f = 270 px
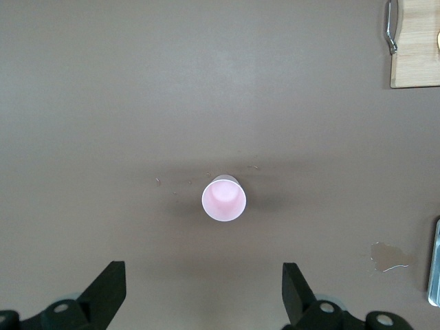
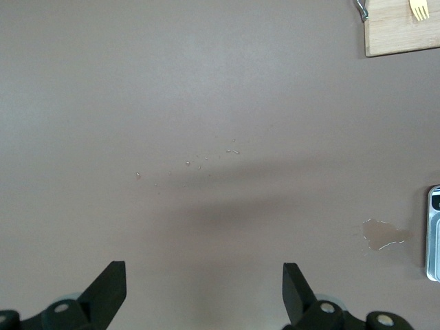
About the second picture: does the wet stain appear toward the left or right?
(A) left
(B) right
B

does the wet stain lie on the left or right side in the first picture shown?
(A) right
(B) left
A

